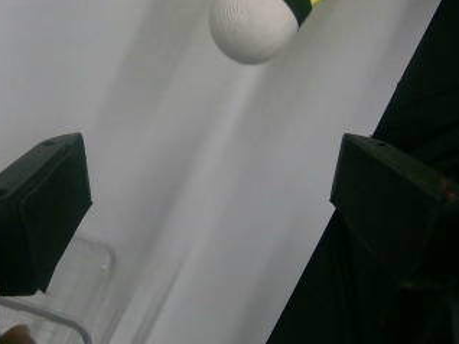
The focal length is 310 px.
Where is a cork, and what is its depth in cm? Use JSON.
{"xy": [253, 25], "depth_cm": 8.6}
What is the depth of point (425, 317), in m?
0.259
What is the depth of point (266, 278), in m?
0.204
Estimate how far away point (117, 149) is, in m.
0.179
